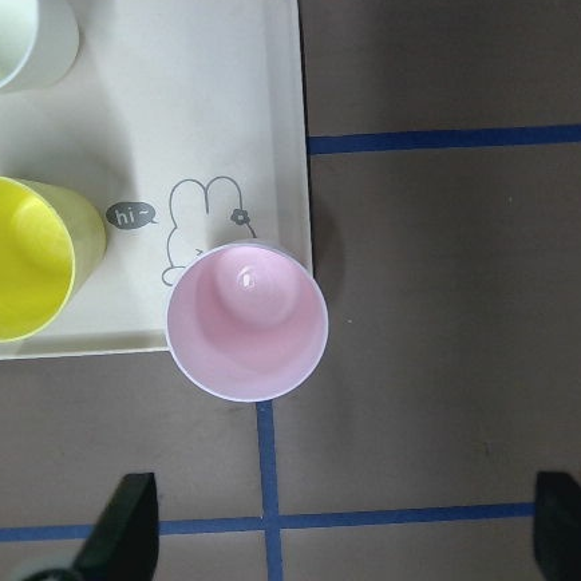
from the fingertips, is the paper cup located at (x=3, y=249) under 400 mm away Yes
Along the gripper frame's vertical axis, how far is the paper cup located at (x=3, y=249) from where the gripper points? Up by 44 mm
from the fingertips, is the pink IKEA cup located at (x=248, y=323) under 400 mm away Yes
